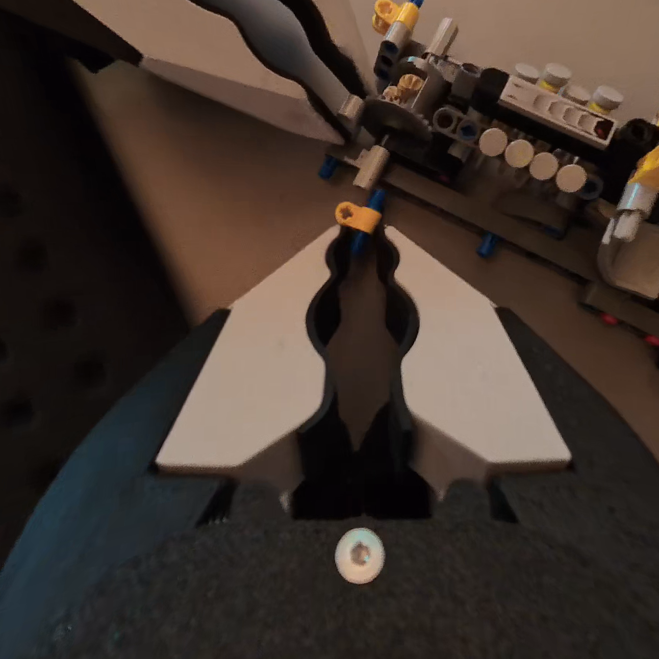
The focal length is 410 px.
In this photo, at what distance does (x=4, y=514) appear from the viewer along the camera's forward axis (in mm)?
142

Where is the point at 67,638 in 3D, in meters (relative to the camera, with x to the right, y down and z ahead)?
(-0.027, 0.031, 0.051)

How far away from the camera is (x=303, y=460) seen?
0.249ft

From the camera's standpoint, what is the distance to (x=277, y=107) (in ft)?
0.392

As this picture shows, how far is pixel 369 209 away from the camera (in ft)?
0.436

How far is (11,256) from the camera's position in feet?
0.470

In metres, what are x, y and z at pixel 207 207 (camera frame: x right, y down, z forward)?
(-0.045, -0.048, 0.157)

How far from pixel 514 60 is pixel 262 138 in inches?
4.15

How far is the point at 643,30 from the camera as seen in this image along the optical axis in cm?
13.7

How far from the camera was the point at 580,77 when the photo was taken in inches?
5.55

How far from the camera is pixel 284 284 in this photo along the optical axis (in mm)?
104

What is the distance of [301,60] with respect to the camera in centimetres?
15.3

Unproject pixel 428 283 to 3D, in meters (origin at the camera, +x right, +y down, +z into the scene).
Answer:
(0.026, -0.013, 0.101)

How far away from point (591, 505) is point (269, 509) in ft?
0.149
